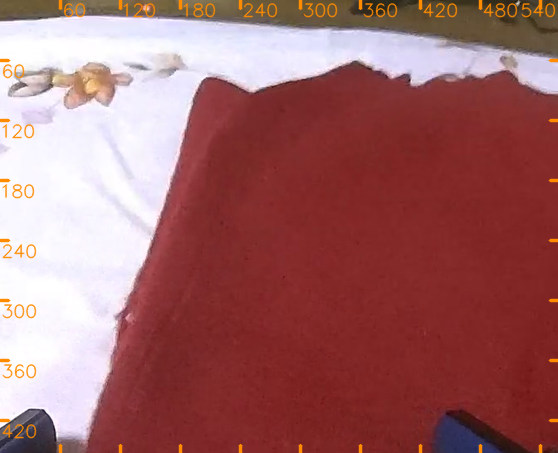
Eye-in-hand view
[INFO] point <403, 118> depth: 297 mm.
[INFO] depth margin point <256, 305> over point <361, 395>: 27 mm.
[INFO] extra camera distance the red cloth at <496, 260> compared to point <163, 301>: 29 mm.
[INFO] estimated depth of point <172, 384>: 162 mm.
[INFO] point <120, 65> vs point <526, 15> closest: Point <120, 65>.
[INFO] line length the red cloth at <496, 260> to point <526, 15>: 755 mm.
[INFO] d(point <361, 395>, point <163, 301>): 66 mm.
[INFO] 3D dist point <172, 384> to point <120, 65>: 249 mm.
